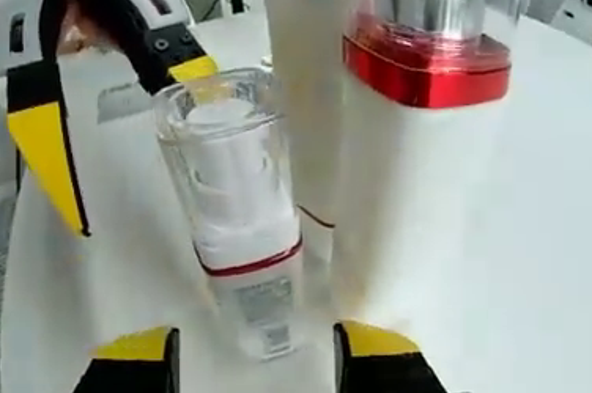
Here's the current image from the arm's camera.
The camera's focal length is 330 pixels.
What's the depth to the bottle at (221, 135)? 0.063 m
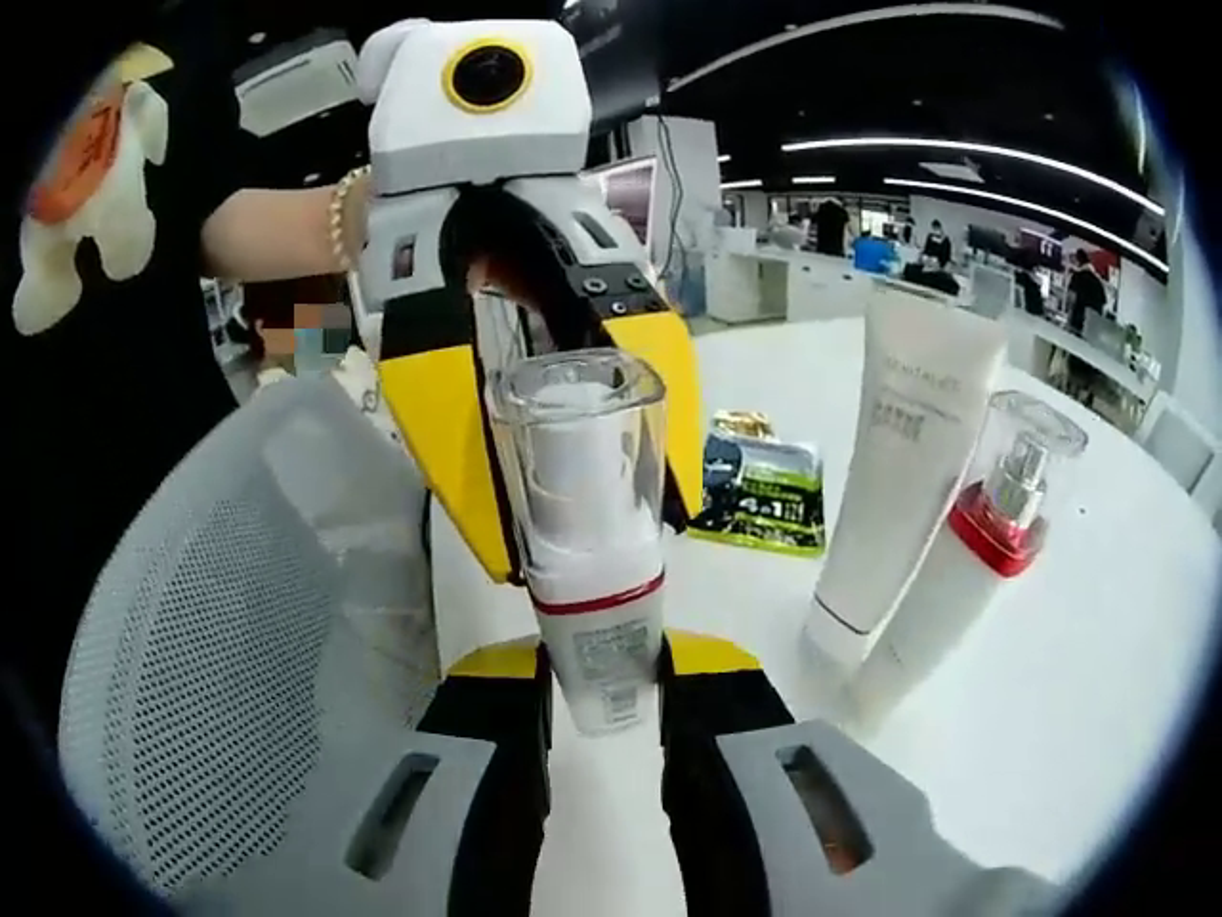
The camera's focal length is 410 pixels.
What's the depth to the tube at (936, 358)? 0.103 m
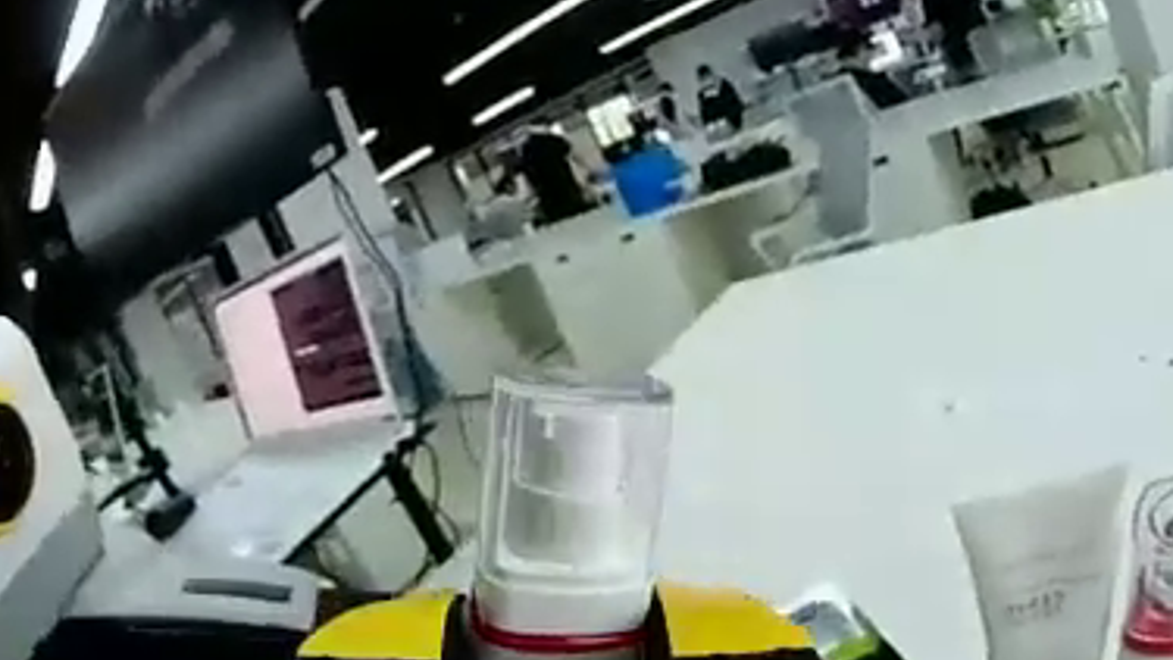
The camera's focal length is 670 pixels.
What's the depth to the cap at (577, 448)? 0.095 m
